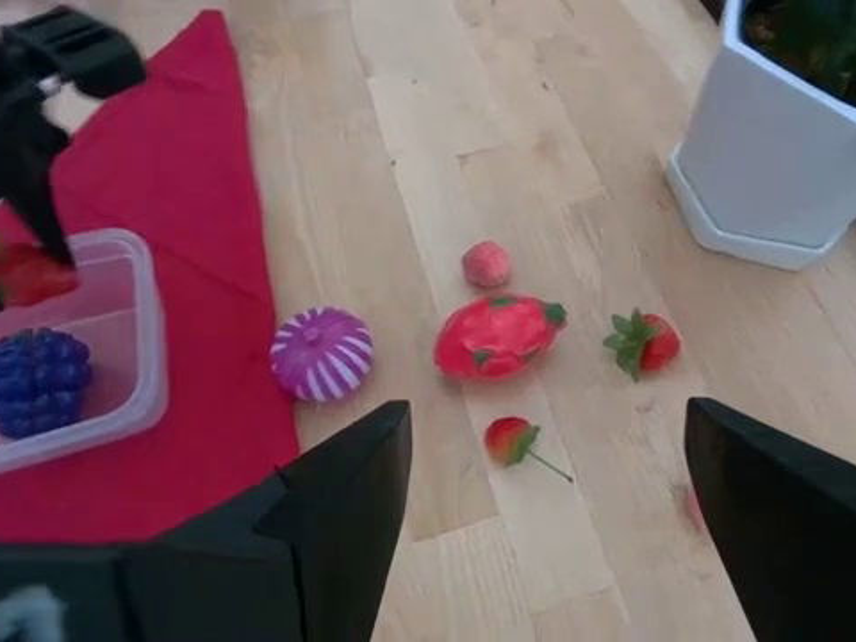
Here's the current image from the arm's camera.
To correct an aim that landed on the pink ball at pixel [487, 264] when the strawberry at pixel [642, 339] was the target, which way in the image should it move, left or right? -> right
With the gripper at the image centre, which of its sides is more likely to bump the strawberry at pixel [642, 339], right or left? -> right
